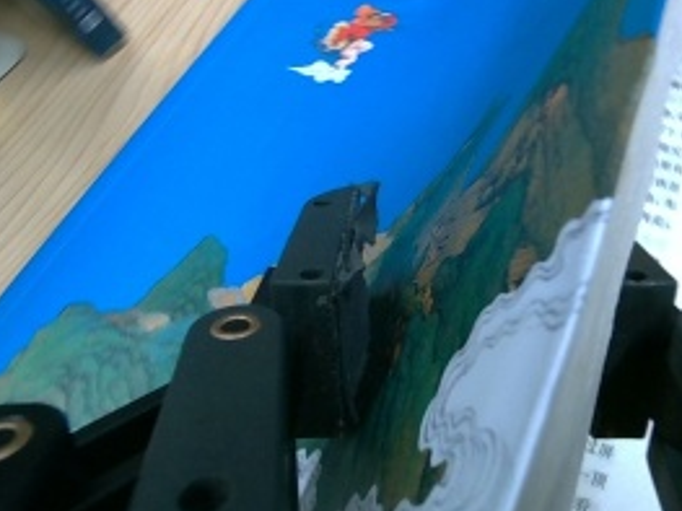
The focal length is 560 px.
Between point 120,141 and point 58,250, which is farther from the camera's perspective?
point 120,141

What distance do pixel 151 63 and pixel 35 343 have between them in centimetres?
11.7

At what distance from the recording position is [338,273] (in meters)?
0.083

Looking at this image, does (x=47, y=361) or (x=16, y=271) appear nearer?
(x=47, y=361)

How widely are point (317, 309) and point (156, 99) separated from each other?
170 millimetres

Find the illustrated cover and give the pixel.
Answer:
(382, 97)

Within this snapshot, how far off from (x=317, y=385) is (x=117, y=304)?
0.365 ft

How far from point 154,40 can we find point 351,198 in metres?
0.170

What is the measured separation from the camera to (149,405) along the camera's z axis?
7.5cm

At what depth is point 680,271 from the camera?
15.4 centimetres

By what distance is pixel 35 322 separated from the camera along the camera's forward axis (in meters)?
0.177

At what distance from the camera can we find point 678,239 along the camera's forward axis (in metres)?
0.158

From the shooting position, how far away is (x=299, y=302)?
7.9 centimetres

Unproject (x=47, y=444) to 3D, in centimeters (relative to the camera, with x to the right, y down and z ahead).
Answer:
(-2.9, 1.9, 6.0)

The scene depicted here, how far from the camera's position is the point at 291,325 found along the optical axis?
3.16 inches

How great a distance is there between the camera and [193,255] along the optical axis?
176 mm

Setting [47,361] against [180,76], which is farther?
[180,76]

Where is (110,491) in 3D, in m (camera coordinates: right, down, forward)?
(-0.025, 0.026, 0.066)
